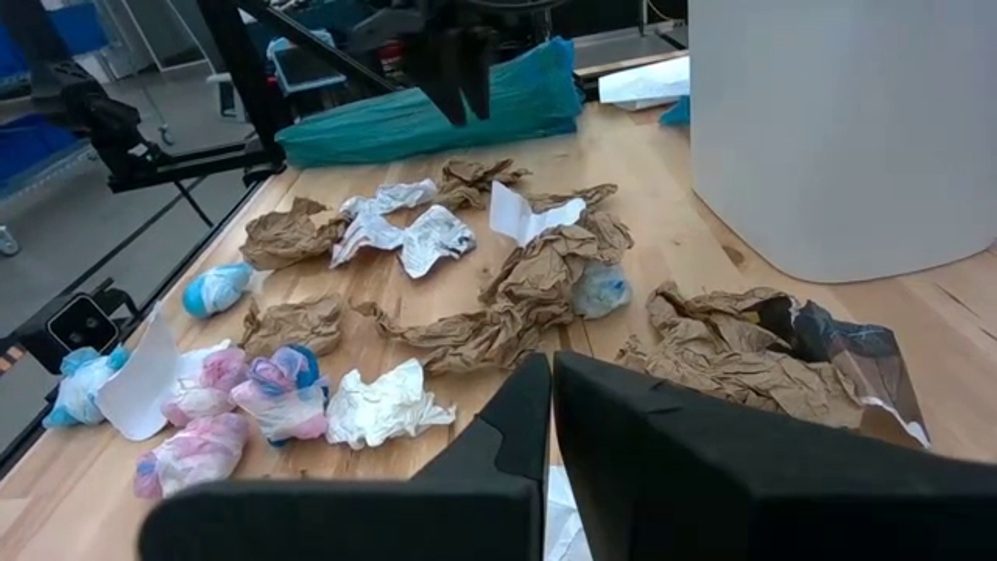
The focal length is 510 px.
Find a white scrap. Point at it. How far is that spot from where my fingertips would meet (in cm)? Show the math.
Where the fingertips would meet: pixel (549, 370), depth ≈ 10.9 cm
White scrap: pixel (382, 410), depth ≈ 28.5 cm
Forward = object depth − fingertip depth = 28.5 − 10.9 = 17.6 cm
Right of the fingertips ≈ -7.7 cm
Down from the fingertips ≈ 5.3 cm
Total distance = √(forward² + right² + down²) = √(17.6² + (-7.7)² + 5.3²) = 19.9 cm
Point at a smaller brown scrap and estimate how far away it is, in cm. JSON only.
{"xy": [292, 324], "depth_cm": 37.8}
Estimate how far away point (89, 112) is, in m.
0.718
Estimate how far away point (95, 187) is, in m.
3.876
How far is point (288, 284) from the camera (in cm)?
45.1
